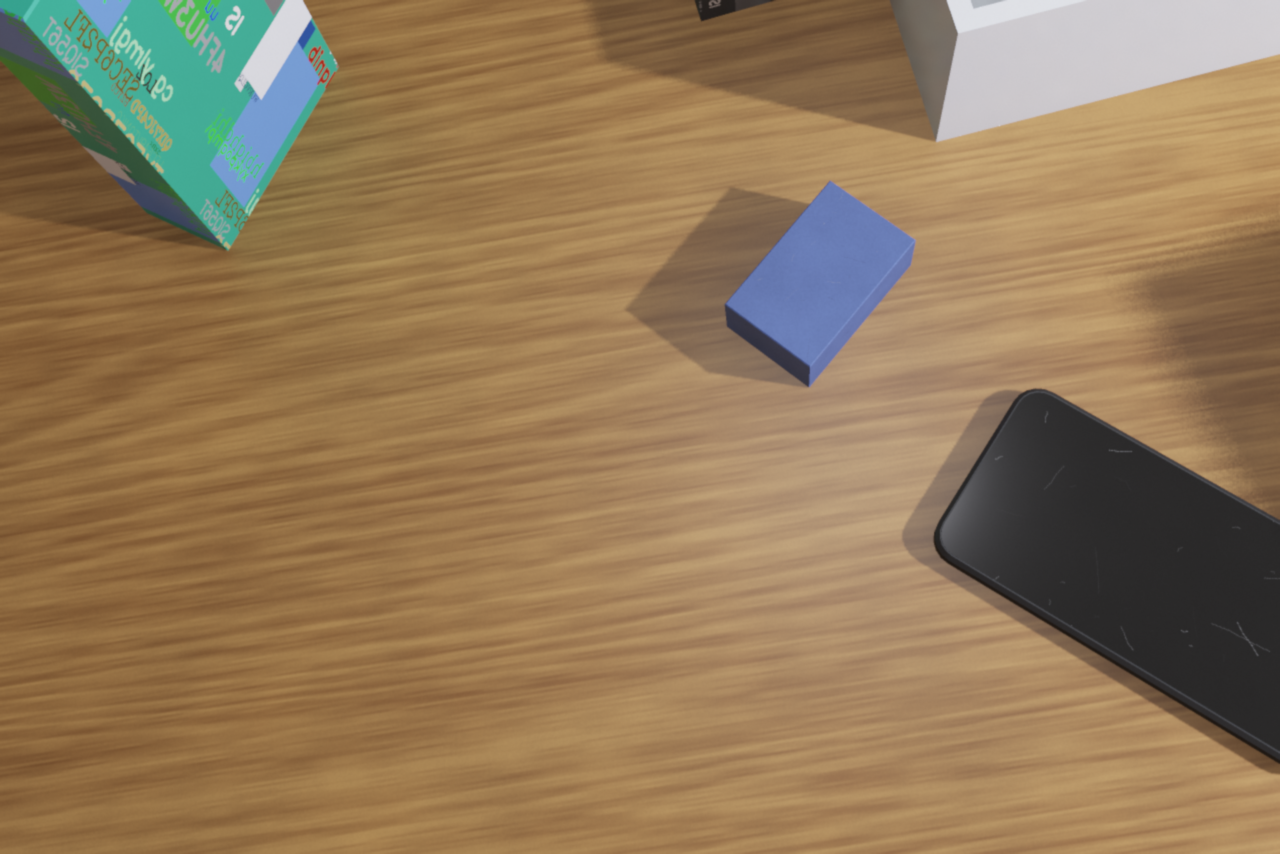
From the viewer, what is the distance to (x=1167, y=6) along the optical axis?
0.501m

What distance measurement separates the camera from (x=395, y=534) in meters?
0.533

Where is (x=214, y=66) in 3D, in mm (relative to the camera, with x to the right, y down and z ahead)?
(-142, -121, 510)

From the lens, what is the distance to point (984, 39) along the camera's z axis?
49.3cm

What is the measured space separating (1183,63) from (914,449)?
170 millimetres

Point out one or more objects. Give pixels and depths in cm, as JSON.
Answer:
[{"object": "block", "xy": [819, 283], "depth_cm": 52.1}]

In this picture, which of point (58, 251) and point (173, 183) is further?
point (58, 251)

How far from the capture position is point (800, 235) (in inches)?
20.73

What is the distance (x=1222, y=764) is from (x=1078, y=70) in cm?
23.8

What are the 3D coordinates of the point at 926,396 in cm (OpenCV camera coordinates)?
(10.0, -1.1, 53.0)

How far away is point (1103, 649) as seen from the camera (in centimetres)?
49.3

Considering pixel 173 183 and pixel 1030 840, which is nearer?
pixel 1030 840

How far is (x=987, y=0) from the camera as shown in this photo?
1.863 feet

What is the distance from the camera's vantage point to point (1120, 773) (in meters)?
0.489

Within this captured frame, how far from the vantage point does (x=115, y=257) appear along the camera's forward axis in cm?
57.4

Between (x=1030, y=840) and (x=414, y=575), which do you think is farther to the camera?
(x=414, y=575)

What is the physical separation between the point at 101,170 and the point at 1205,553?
42.4 centimetres

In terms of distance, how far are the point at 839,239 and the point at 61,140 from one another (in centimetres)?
30.3
